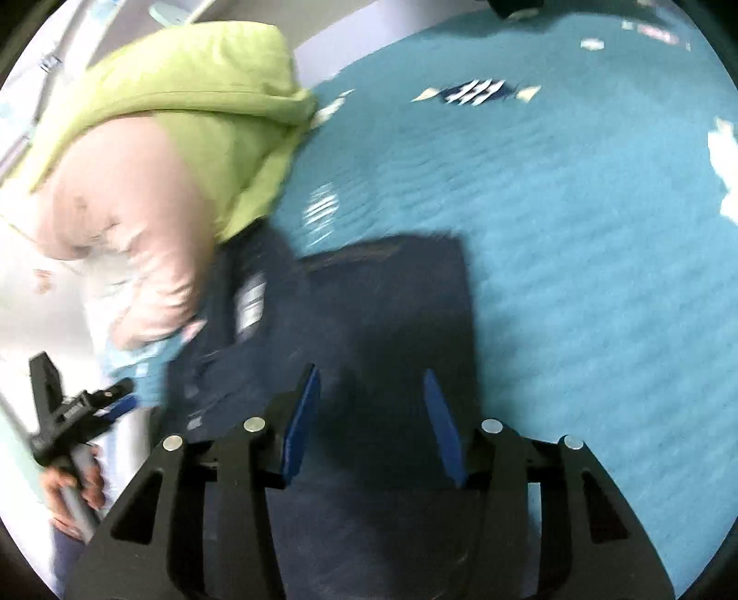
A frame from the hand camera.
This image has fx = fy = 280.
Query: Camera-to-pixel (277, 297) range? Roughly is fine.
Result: 28 cm
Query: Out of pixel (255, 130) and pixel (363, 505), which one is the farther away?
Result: pixel (255, 130)
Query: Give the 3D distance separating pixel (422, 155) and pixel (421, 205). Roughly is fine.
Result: 7 cm
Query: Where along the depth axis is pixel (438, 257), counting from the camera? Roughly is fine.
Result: 21 cm
